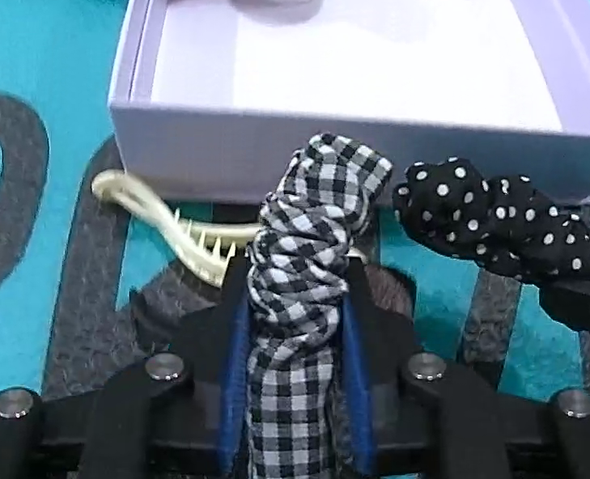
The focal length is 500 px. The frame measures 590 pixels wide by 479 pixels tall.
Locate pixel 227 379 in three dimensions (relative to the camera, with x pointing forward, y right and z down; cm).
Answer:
(8.3, -1.1, 2.4)

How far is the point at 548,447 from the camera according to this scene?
0.224ft

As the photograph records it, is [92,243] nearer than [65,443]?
No

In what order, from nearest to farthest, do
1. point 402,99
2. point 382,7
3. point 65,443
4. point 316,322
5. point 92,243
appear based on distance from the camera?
1. point 65,443
2. point 316,322
3. point 92,243
4. point 402,99
5. point 382,7

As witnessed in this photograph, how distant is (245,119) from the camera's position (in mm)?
148

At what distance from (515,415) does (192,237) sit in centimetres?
12.7

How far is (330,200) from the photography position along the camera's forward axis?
0.368ft

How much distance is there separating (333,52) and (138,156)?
0.117m

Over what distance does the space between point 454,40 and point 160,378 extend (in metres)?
0.241

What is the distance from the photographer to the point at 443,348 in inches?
7.58

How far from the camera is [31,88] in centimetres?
20.2

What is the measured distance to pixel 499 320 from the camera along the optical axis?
0.200 meters

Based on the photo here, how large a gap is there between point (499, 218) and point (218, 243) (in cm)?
9.5

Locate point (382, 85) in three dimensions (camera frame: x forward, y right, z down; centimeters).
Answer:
(22.9, 4.2, -7.3)

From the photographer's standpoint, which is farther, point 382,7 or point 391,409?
point 382,7

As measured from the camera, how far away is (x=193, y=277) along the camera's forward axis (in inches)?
7.43

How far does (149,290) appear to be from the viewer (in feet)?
0.604

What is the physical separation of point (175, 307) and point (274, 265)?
92mm

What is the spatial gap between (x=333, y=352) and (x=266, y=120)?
7.6cm

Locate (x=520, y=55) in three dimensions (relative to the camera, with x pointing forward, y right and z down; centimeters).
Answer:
(25.4, 13.2, -10.2)

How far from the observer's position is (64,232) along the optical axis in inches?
7.28

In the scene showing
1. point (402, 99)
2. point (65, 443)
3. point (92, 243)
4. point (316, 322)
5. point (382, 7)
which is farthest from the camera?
point (382, 7)

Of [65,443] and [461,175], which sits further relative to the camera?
[461,175]
